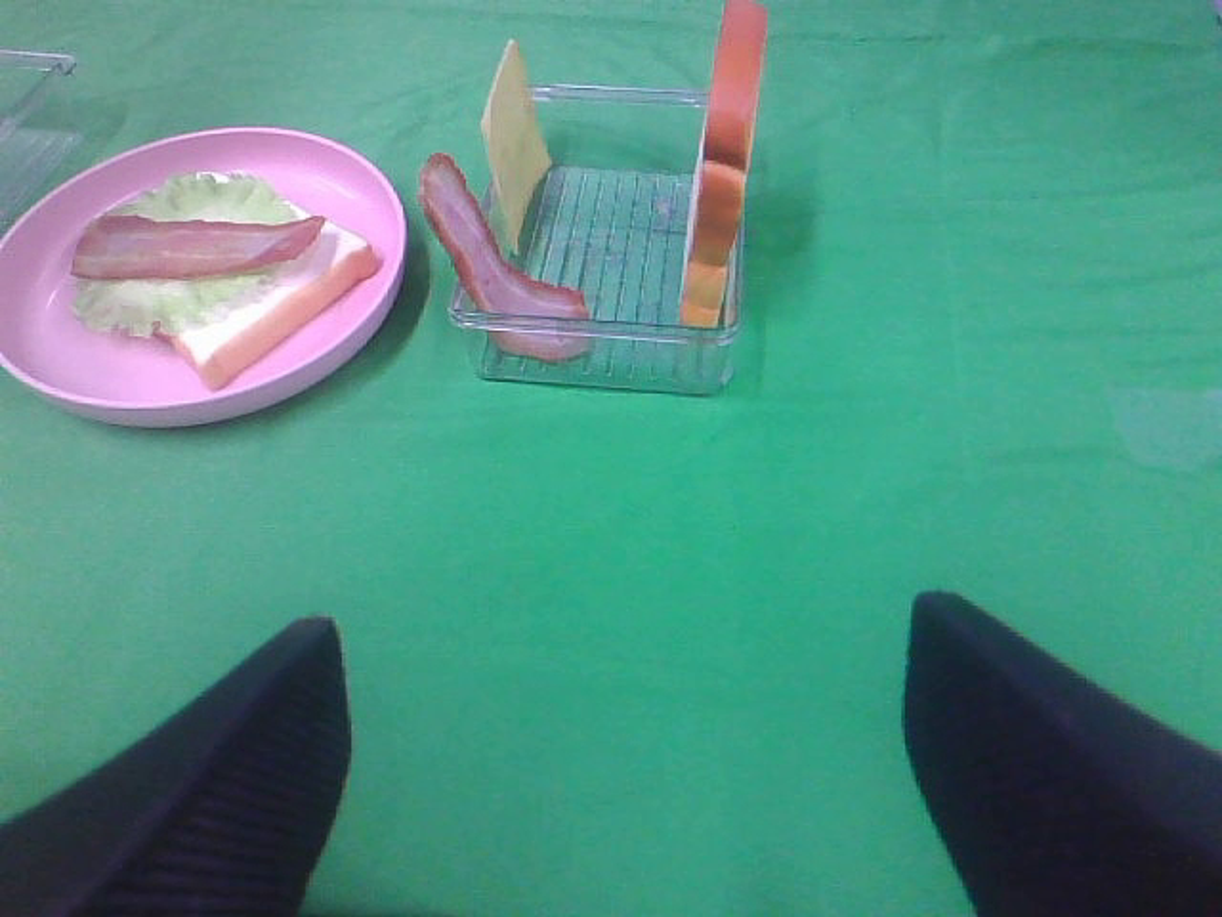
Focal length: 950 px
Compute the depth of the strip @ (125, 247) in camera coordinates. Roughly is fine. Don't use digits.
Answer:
four hundred seventy-four millimetres
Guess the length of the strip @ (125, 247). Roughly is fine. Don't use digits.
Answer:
one hundred eighteen millimetres
